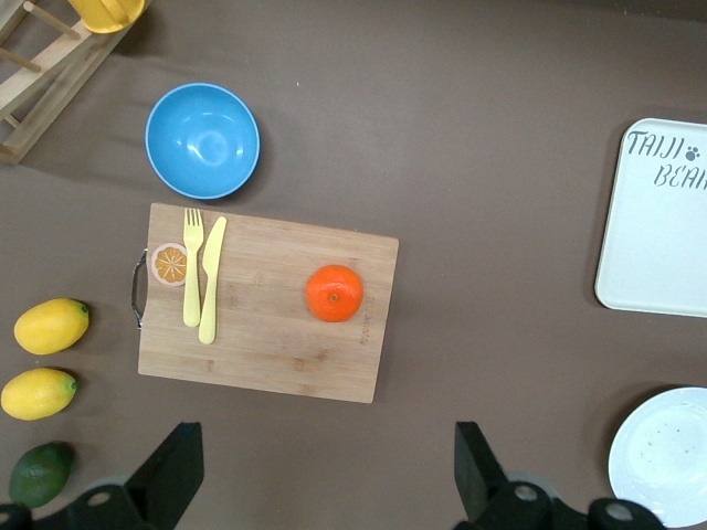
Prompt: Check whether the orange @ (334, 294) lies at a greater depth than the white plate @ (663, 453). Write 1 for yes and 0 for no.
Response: 0

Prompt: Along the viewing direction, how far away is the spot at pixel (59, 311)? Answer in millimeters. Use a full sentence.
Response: The spot at pixel (59, 311) is at a depth of 537 millimeters.

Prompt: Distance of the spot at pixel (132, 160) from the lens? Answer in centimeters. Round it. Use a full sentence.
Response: The camera sees the spot at pixel (132, 160) at a depth of 55 centimeters.

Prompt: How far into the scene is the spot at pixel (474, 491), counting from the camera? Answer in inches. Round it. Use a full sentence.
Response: In camera coordinates, the spot at pixel (474, 491) has a depth of 5 inches.

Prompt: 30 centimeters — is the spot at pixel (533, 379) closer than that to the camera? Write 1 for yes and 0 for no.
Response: 0

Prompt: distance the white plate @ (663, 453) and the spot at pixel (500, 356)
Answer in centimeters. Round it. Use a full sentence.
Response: Measured in 3D, the distance from the white plate @ (663, 453) to the spot at pixel (500, 356) is 31 centimeters.

